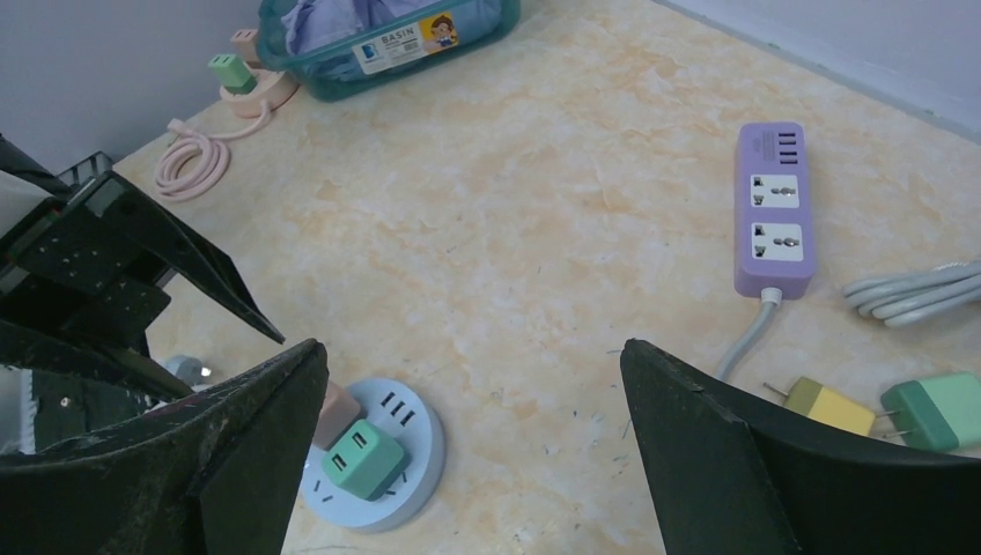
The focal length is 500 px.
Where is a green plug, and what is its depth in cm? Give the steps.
Location: (366, 461)
Edges: (341, 489), (387, 435)
Apparent span = √((387 - 341)² + (489 - 435)²) = 71 px
Real span ≈ 4.2 cm
Depth = focal length × real span / apparent span = 500 × 4.2 / 71 = 29.6 cm
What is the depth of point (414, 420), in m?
0.369
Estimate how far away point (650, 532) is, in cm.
32.0
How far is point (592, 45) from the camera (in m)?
0.598
